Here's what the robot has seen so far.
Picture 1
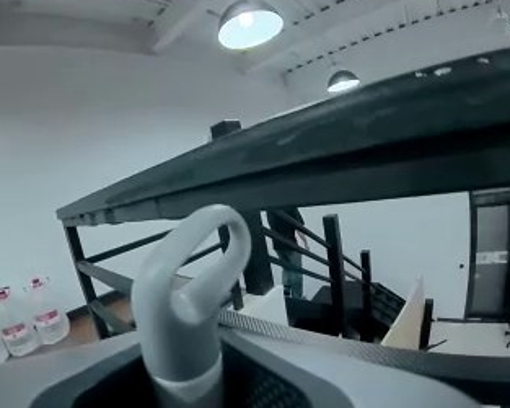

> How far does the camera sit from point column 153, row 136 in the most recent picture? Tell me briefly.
254 centimeters, roughly.
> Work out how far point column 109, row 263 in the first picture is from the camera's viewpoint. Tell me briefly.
I'd estimate 206 centimeters.
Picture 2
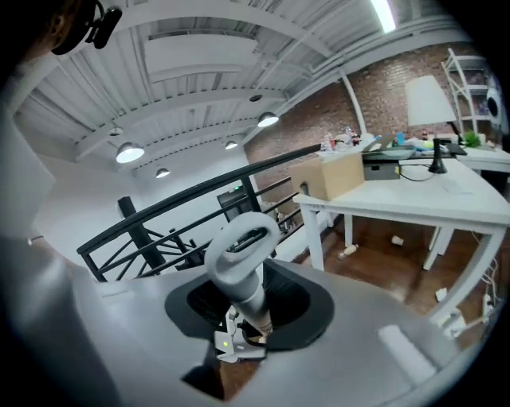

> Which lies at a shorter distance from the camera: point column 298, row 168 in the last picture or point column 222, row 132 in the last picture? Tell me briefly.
Closer: point column 298, row 168 in the last picture
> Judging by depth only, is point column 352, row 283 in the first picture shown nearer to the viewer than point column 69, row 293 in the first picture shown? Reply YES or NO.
NO
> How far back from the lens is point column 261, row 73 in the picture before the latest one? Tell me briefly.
The depth is 445 centimeters.
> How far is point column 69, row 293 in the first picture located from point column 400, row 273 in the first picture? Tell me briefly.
The distance is about 574 centimeters.
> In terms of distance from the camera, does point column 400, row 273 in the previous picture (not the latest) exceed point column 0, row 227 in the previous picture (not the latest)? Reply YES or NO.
YES
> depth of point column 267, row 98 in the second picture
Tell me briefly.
The depth is 272 centimeters.
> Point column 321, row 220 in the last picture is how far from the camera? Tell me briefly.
The camera is 133 centimeters from point column 321, row 220 in the last picture.
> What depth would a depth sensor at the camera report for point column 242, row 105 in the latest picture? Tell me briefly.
Depth: 326 centimeters.
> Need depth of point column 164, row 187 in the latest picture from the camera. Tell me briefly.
The depth is 478 centimeters.
